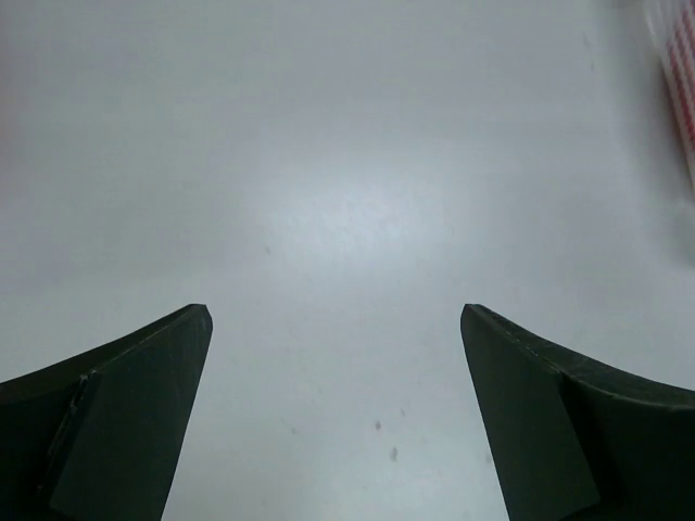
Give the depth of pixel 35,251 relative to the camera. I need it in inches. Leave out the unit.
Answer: 12.3
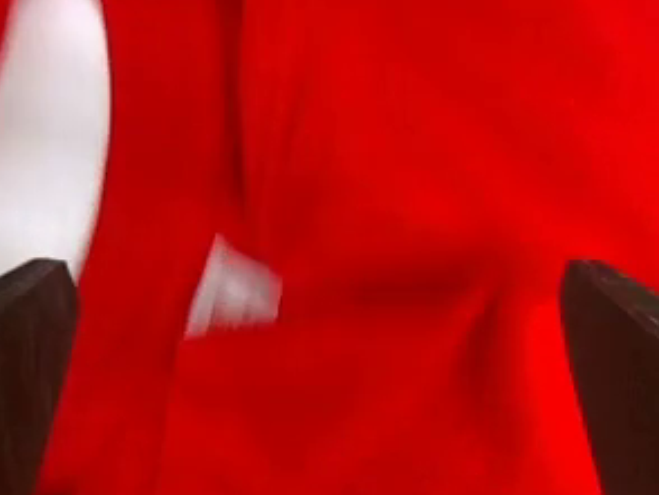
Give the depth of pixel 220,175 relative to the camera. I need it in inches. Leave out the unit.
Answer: 8.2
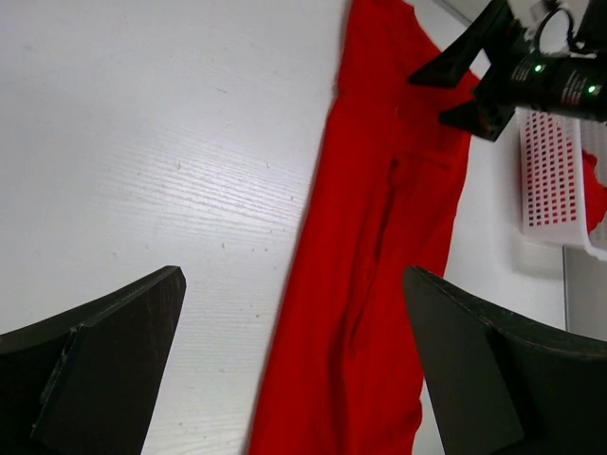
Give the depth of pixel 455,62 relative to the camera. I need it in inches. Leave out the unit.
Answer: 16.1
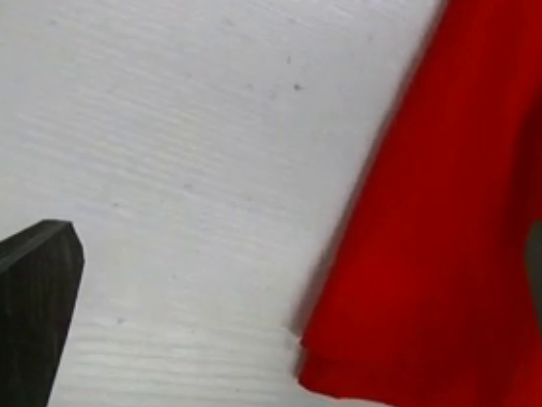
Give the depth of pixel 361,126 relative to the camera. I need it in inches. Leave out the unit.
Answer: 12.1
